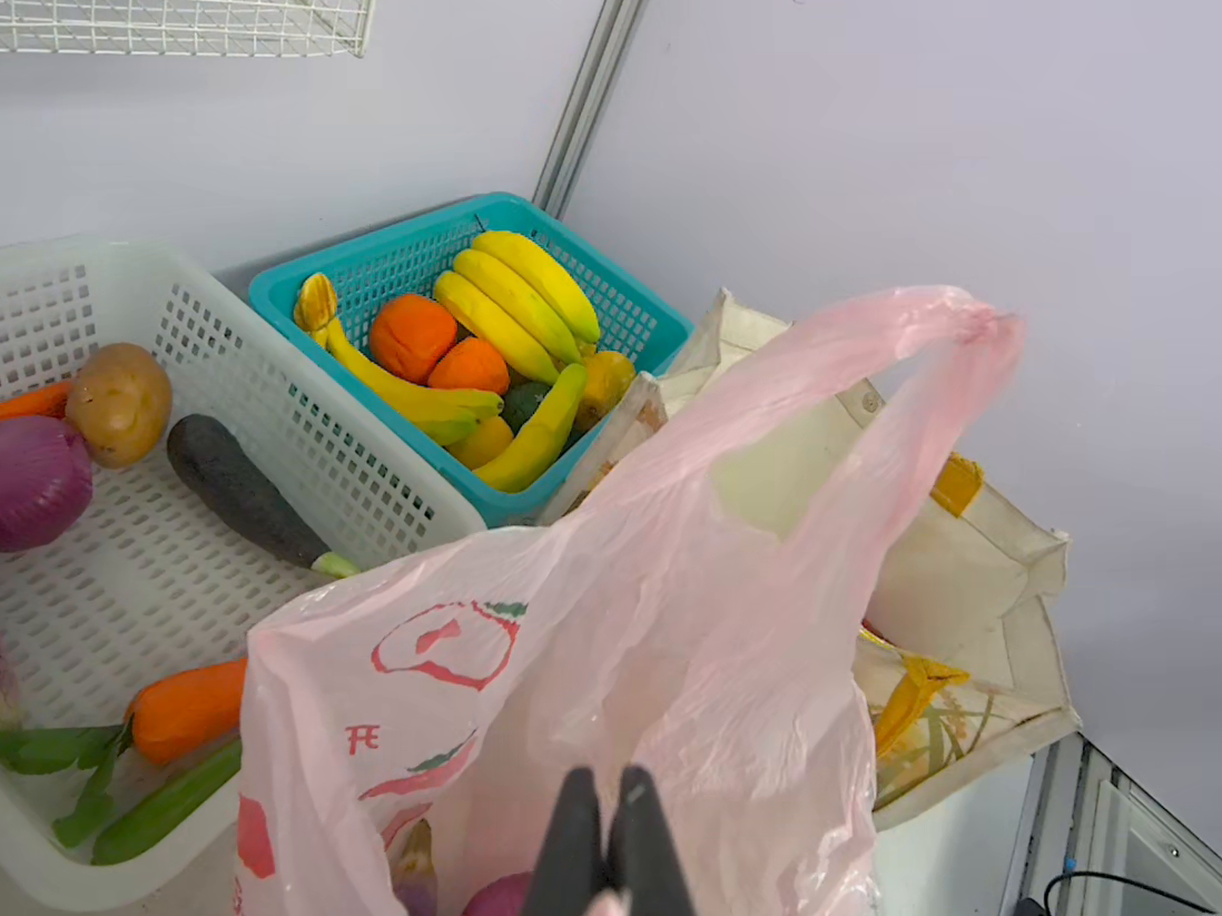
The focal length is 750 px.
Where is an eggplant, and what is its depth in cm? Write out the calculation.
Location: (205, 453)
Edges: (176, 424), (309, 568)
Apparent span = sqrt((309 - 176)^2 + (568 - 424)^2) = 196 px
Real span: about 12.8 cm
Depth = focal length * real span / apparent span = 750 * 12.8 / 196 = 49.0 cm
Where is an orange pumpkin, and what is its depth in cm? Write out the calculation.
Location: (413, 328)
Edges: (386, 368), (435, 303)
Apparent span = sqrt((435 - 386)^2 + (368 - 303)^2) = 81 px
Real span: about 6.7 cm
Depth = focal length * real span / apparent span = 750 * 6.7 / 81 = 62.0 cm
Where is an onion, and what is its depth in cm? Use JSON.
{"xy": [20, 472], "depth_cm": 41.6}
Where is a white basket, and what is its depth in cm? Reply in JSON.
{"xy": [138, 598], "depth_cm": 45.5}
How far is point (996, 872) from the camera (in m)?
0.582
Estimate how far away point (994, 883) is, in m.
0.572
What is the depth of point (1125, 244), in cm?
59.7
